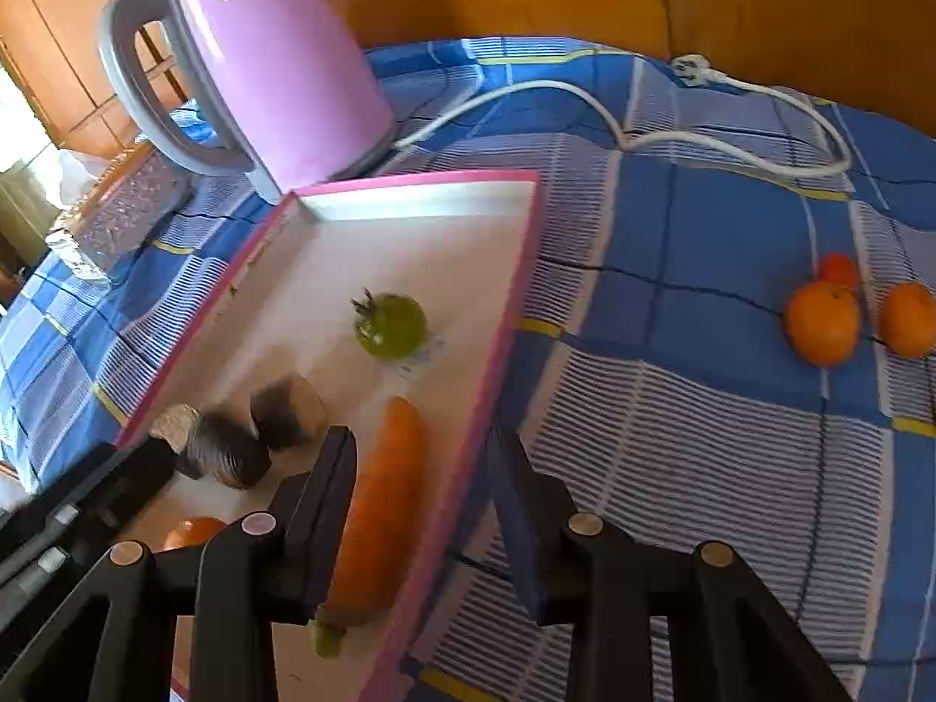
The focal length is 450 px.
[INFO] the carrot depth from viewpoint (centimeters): 14.0
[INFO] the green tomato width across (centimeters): 3.2
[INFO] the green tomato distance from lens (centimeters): 20.3
